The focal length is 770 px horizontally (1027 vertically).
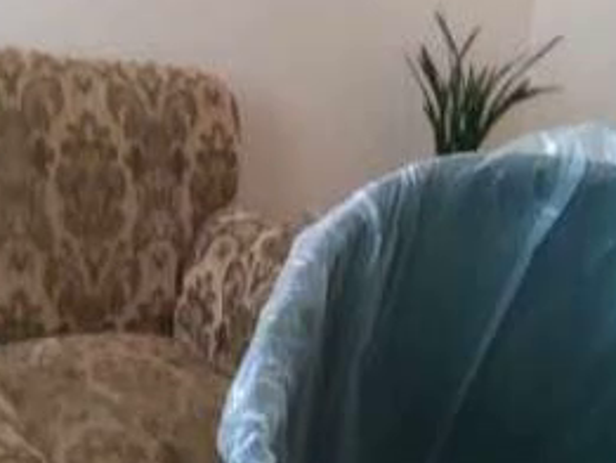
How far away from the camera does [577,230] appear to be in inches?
11.52

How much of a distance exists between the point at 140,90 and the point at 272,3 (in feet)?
2.259

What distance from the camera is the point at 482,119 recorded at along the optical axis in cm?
275.3

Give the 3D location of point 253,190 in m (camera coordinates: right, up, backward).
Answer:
(-0.187, 0.104, -2.511)

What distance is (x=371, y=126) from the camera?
9.183 ft

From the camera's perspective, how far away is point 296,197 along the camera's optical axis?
102.39 inches

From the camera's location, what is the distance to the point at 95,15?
6.976ft

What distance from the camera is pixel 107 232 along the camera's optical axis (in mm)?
1851

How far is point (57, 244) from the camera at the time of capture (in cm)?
177.2

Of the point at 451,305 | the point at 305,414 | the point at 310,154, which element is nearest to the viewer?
the point at 305,414

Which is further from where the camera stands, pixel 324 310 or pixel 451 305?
pixel 451 305

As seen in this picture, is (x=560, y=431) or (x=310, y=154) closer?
(x=560, y=431)

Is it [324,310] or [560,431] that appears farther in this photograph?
[560,431]

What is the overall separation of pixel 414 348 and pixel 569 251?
6.2 centimetres

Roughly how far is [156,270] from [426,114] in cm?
137.9

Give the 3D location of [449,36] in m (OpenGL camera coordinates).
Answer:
(0.477, 0.511, -2.764)

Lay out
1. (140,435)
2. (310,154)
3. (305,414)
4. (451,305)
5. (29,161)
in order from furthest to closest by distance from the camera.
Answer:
(310,154) > (29,161) > (140,435) > (451,305) > (305,414)

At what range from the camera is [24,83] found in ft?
5.758

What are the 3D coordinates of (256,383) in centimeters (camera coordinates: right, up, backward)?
(-1.7, -3.5, -23.6)

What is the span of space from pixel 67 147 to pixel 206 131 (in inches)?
15.56

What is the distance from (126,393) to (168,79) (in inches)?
29.05

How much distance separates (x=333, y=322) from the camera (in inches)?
10.63

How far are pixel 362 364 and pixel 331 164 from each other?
2.429 metres
